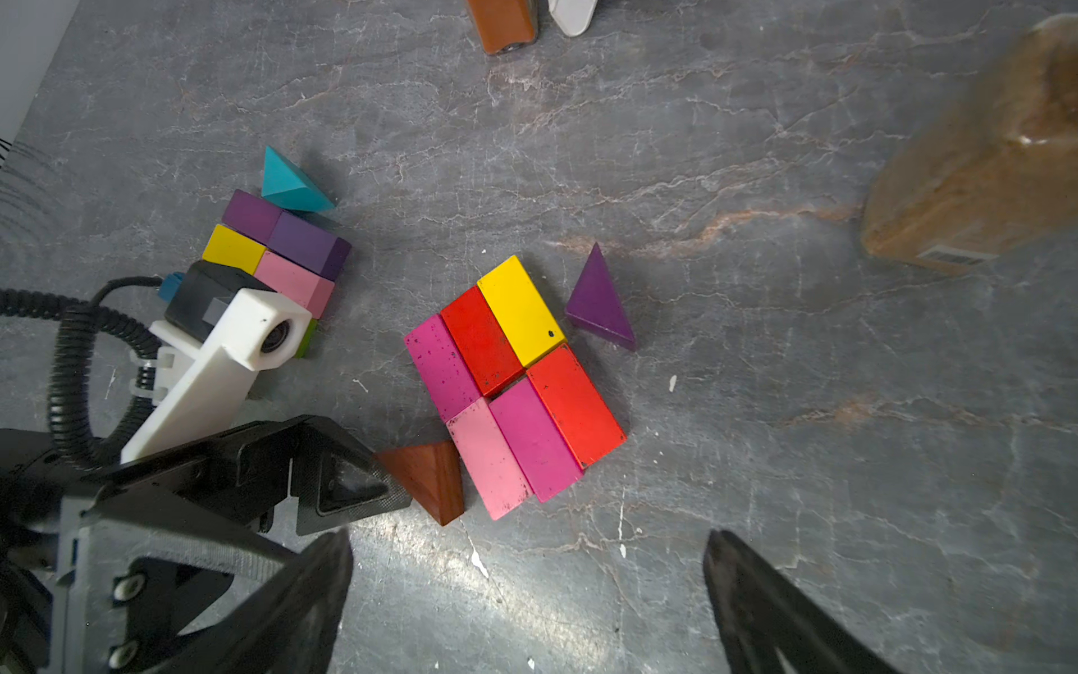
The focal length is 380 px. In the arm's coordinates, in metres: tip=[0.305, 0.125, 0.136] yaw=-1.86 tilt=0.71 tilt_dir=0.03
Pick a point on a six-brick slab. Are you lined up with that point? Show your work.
Six-brick slab: pixel (512, 385)
Spot straight below the gripper: (588, 478)
Error right in the image ≈ -0.045 m
Error up in the image ≈ 0.050 m
Image right, in the arm's axes = (cos(yaw), sin(yaw)) = (cos(-1.86), sin(-1.86)) = (-0.285, -0.958)
Image up, in the arm's axes = (-sin(yaw), cos(yaw)) = (0.958, -0.285)
Move = error right × image right + error up × image up = -0.045 × (-0.285, -0.958) + 0.050 × (0.958, -0.285) = (0.061, 0.029) m
Target = tip + move = (0.305, 0.125) + (0.061, 0.029) = (0.366, 0.154) m
Distance to move = √(0.061² + 0.029²) = 0.068 m
Lined up (within 0.02 m)? 0.068 ≥ 0.02, so no
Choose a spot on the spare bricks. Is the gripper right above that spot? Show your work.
Spare bricks: pixel (279, 250)
Spot straight below the gripper: (588, 478)
Error right in the image ≈ -0.228 m
Error up in the image ≈ 0.146 m
Image right, in the arm's axes = (cos(yaw), sin(yaw)) = (cos(-1.86), sin(-1.86)) = (-0.285, -0.958)
Image up, in the arm's axes = (-sin(yaw), cos(yaw)) = (0.958, -0.285)
Move = error right × image right + error up × image up = -0.228 × (-0.285, -0.958) + 0.146 × (0.958, -0.285) = (0.205, 0.177) m
Target = tip + move = (0.305, 0.125) + (0.205, 0.177) = (0.510, 0.302) m
Distance to move = √(0.205² + 0.177²) = 0.271 m
Lined up (within 0.02 m)? 0.271 ≥ 0.02, so no
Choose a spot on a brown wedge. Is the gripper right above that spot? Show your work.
Brown wedge: pixel (428, 478)
Spot straight below the gripper: (588, 478)
Error right in the image ≈ -0.086 m
Error up in the image ≈ -0.001 m
Image right, in the arm's axes = (cos(yaw), sin(yaw)) = (cos(-1.86), sin(-1.86)) = (-0.285, -0.958)
Image up, in the arm's axes = (-sin(yaw), cos(yaw)) = (0.958, -0.285)
Move = error right × image right + error up × image up = -0.086 × (-0.285, -0.958) + (-0.001) × (0.958, -0.285) = (0.024, 0.083) m
Target = tip + move = (0.305, 0.125) + (0.024, 0.083) = (0.329, 0.208) m
Distance to move = √(0.024² + 0.083²) = 0.086 m
Lined up (within 0.02 m)? 0.086 ≥ 0.02, so no
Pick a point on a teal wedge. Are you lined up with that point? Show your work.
Teal wedge: pixel (288, 181)
Spot straight below the gripper: (588, 478)
Error right in the image ≈ -0.210 m
Error up in the image ≈ 0.187 m
Image right, in the arm's axes = (cos(yaw), sin(yaw)) = (cos(-1.86), sin(-1.86)) = (-0.285, -0.958)
Image up, in the arm's axes = (-sin(yaw), cos(yaw)) = (0.958, -0.285)
Move = error right × image right + error up × image up = -0.210 × (-0.285, -0.958) + 0.187 × (0.958, -0.285) = (0.239, 0.148) m
Target = tip + move = (0.305, 0.125) + (0.239, 0.148) = (0.544, 0.273) m
Distance to move = √(0.239² + 0.148²) = 0.281 m
Lined up (within 0.02 m)? 0.281 ≥ 0.02, so no
